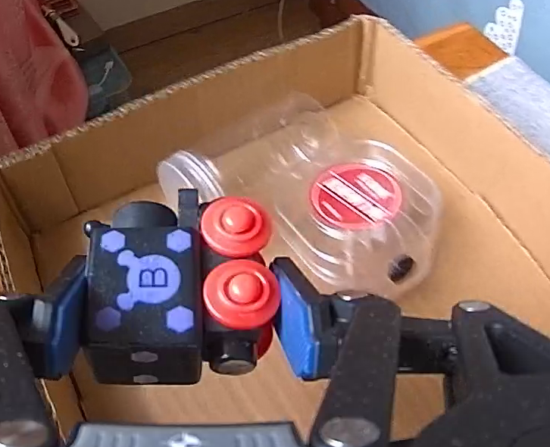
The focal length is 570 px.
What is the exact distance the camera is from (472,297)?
282 millimetres

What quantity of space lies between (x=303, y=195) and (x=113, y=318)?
164 millimetres

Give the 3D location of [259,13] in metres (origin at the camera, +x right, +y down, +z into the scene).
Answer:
(-0.032, -0.540, 1.392)

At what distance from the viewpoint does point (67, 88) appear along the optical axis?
93.5 cm

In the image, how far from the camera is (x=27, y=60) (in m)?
0.846

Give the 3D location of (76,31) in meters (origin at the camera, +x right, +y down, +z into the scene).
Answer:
(-0.397, -0.383, 1.040)

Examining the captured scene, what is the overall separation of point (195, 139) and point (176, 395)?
0.149m

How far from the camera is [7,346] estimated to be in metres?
0.079

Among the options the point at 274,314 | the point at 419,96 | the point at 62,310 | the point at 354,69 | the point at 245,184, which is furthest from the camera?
the point at 354,69

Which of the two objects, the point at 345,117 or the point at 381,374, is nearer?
the point at 381,374

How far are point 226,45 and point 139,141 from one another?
1.086 meters

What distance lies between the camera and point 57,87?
0.918m

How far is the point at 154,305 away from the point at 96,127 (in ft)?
0.618

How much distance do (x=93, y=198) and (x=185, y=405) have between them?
0.137 metres

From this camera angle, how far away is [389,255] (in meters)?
0.264

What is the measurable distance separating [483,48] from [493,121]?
0.184 metres

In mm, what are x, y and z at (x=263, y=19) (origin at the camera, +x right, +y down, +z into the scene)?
(-22, -519, 1382)

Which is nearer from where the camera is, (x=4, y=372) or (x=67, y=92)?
(x=4, y=372)

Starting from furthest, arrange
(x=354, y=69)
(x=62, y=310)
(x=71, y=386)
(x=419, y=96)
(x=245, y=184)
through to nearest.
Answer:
(x=354, y=69), (x=419, y=96), (x=245, y=184), (x=71, y=386), (x=62, y=310)

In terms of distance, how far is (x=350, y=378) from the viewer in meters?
0.077

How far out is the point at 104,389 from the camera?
254 mm

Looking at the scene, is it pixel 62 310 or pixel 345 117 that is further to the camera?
pixel 345 117

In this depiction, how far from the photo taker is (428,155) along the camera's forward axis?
1.134ft
